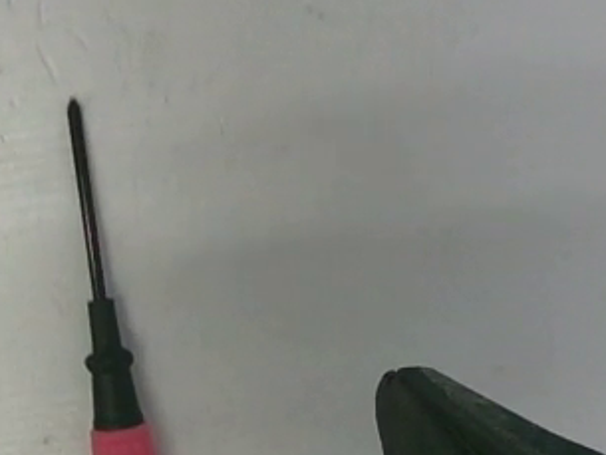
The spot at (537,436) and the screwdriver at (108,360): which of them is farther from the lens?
The screwdriver at (108,360).

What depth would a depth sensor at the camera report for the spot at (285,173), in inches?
11.4 inches.

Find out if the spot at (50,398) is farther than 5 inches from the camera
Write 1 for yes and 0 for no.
1

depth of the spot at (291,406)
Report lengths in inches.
11.7 inches.

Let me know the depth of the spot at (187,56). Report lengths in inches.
11.1 inches.

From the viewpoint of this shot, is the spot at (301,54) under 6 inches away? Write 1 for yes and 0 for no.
0

